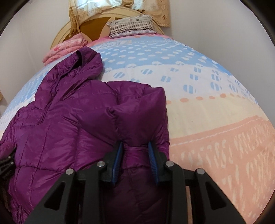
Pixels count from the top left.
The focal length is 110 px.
1. Tell me the distance from the viewpoint to the pink folded blanket at pixel [65, 46]. Give it in millimetres.
The image puts the pink folded blanket at pixel [65, 46] at a depth of 738 millimeters.
2. Compare the bed at pixel [214, 110] with pixel [91, 43]: which one is closer to the camera?
Depth-wise, of the bed at pixel [214, 110] and pixel [91, 43], the nearer is the bed at pixel [214, 110].
3. What distance is pixel [162, 80] from the camera at, in millimetres?
Pixel [162, 80] lies at roughly 196 millimeters from the camera.
4. Report the point-to-point distance between the sleeve at pixel [137, 112] and pixel [159, 172]. Give it in millimetres.
Going straight from the sleeve at pixel [137, 112] to pixel [159, 172] covers 60 millimeters.
